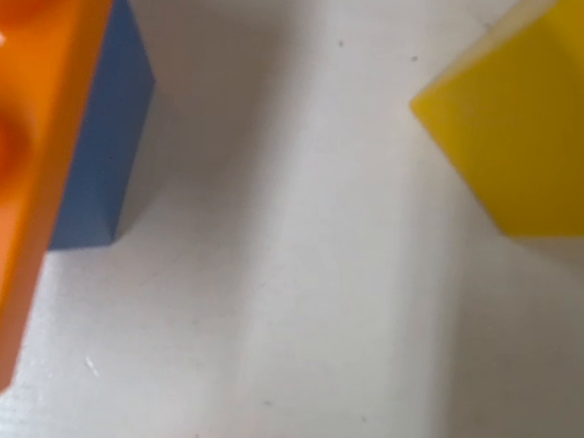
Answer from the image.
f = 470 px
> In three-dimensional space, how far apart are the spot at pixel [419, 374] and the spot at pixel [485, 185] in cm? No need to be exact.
4
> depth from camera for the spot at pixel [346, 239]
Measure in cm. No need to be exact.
10
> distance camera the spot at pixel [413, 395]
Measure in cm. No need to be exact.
10
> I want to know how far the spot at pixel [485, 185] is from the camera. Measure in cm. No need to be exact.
10
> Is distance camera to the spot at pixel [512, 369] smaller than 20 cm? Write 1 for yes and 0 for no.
1
